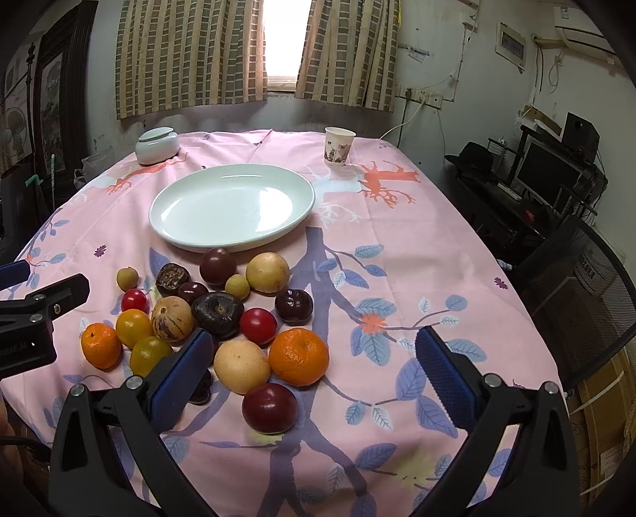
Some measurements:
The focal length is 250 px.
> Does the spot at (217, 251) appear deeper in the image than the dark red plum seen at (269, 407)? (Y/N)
Y.
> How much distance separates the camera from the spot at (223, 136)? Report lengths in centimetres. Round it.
69 centimeters.
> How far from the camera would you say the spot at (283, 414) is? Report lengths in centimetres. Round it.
14 centimeters.
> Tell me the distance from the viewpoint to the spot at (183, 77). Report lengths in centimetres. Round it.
83 centimeters.
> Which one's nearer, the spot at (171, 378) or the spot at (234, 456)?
The spot at (171, 378).
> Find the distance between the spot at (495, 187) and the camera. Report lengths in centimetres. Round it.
86 centimeters.
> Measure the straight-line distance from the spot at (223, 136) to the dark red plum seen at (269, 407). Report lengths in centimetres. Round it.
80 centimeters.
